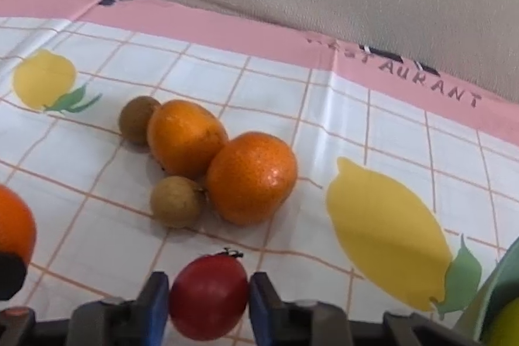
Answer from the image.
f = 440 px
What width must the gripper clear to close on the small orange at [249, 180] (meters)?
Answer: 0.048 meters.
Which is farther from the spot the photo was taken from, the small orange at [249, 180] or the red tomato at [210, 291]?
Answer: The small orange.
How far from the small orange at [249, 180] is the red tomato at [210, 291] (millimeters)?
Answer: 80 millimeters.
